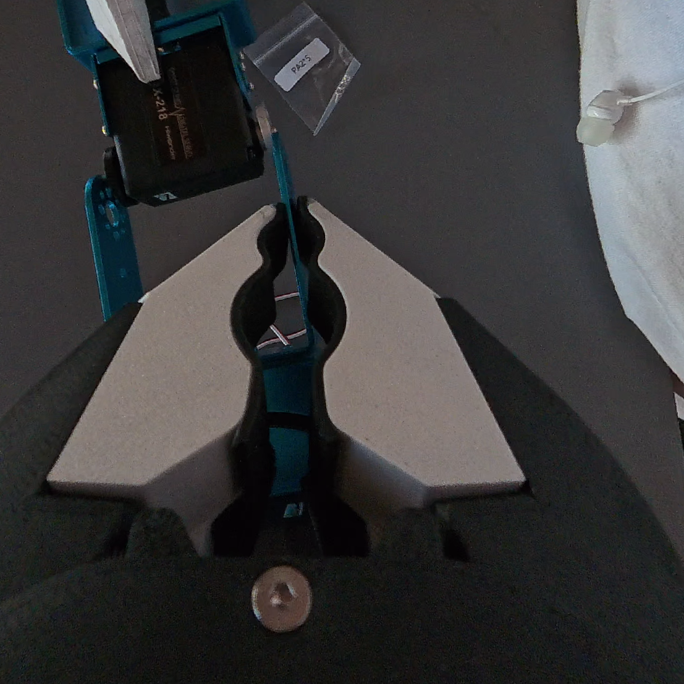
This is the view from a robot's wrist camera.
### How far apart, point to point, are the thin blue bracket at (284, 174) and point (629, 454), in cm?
19.7 cm

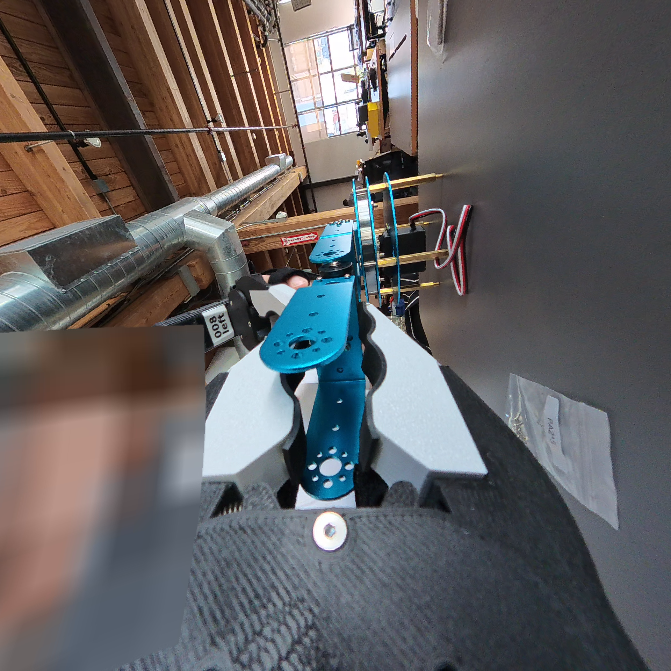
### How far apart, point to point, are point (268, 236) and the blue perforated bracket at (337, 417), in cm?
363.5 cm

